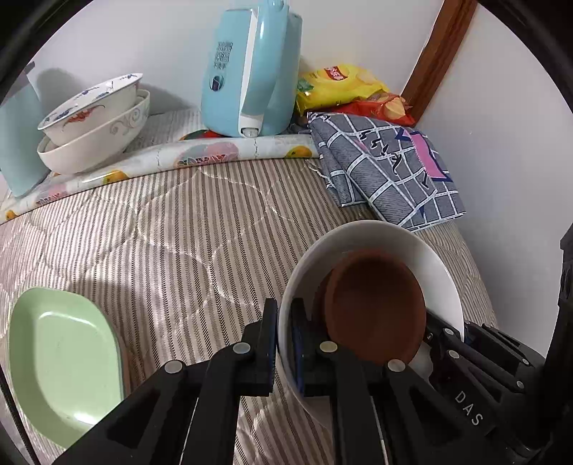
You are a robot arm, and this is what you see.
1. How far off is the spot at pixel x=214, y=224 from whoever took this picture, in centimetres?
21.9 centimetres.
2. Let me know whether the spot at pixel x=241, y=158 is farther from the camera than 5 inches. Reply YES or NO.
YES.
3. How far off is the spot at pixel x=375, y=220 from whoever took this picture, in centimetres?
12.1 centimetres.
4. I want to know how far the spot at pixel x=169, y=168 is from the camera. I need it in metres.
0.234 metres.
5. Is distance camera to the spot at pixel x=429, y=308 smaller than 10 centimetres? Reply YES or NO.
NO.
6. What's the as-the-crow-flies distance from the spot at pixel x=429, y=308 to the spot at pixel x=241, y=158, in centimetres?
26.1 centimetres.
